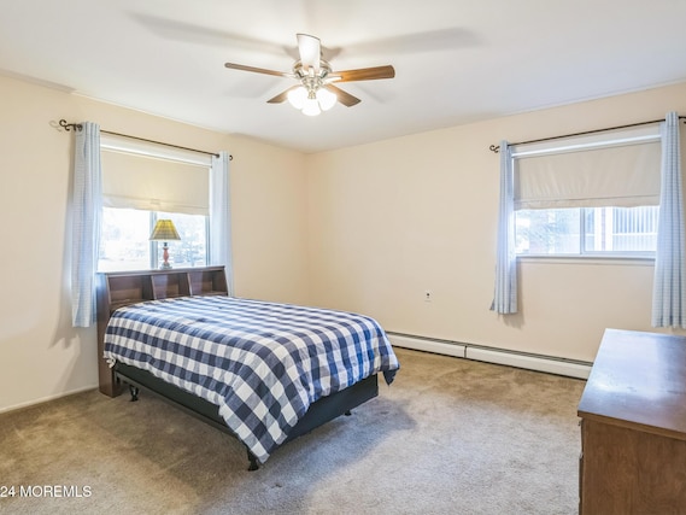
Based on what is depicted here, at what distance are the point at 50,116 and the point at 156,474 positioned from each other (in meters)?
2.88

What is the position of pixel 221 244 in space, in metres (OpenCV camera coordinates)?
(-1.32, -0.14, 4.26)

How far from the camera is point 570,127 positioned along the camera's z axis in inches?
136

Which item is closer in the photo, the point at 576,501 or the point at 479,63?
the point at 576,501

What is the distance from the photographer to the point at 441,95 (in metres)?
3.31

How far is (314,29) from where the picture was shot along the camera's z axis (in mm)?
2305

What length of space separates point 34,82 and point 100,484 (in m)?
2.95

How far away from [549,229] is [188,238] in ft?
12.1

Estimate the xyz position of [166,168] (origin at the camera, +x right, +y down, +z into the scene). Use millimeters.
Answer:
(-1744, -886, 3922)

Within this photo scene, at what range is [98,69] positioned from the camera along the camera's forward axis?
112 inches

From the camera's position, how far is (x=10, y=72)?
9.61ft

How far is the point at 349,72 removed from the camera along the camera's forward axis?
2.31m

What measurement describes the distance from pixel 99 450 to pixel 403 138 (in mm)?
3992

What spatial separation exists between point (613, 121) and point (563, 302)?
5.36 ft

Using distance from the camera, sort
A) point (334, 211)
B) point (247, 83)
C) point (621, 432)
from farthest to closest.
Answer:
point (334, 211)
point (247, 83)
point (621, 432)

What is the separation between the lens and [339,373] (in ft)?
7.61

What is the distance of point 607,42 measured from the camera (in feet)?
7.94

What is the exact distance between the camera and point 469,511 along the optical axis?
1.77 meters

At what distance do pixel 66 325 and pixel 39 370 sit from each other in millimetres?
385

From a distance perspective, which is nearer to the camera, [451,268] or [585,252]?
[585,252]

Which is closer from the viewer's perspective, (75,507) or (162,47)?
(75,507)

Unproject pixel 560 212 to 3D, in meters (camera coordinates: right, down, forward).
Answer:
(2.07, -0.42, 3.62)

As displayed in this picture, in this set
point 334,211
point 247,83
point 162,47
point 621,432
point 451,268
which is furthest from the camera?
point 334,211
